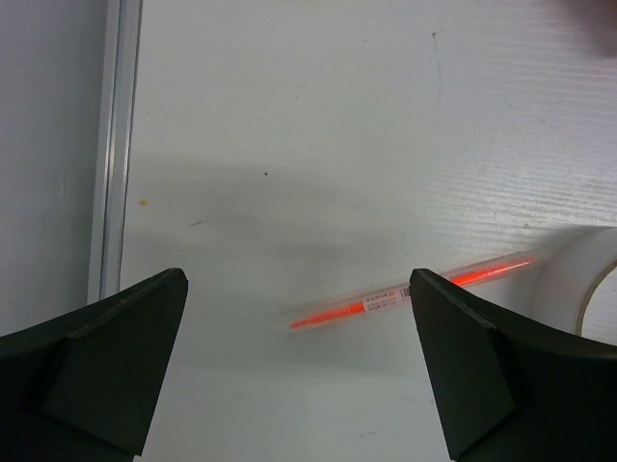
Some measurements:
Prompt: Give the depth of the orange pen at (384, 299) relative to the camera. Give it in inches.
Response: Roughly 8.4 in.

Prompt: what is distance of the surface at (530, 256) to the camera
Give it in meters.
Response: Roughly 0.198 m.

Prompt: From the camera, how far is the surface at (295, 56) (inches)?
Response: Roughly 8.5 in.

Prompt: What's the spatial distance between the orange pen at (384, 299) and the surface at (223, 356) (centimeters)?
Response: Roughly 10.6 cm.

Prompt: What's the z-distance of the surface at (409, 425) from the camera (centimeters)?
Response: Roughly 21.5 cm.

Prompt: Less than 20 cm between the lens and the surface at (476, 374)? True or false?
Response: True.

